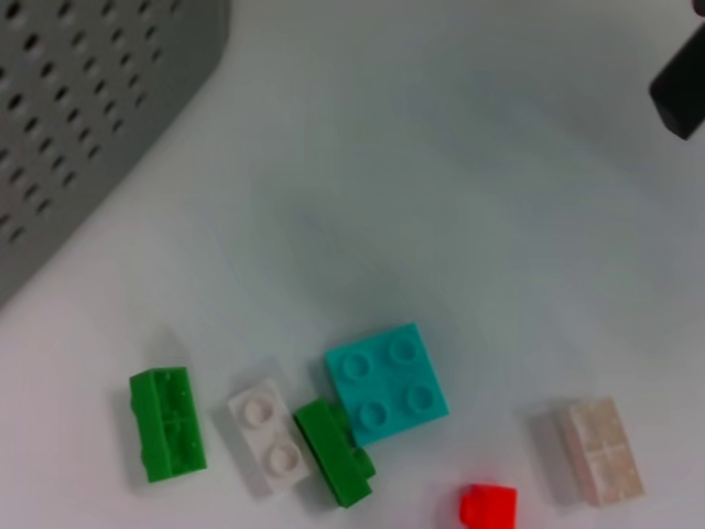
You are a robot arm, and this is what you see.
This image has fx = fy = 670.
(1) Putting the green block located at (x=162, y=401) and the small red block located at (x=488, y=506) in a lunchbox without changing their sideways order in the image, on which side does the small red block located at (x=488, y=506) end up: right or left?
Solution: Right
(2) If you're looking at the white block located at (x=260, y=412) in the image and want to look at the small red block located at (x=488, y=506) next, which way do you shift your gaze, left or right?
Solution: Right
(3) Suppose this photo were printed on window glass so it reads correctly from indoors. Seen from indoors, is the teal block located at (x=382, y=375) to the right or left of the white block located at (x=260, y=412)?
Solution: Right
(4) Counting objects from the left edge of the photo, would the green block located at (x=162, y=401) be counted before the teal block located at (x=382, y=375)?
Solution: Yes
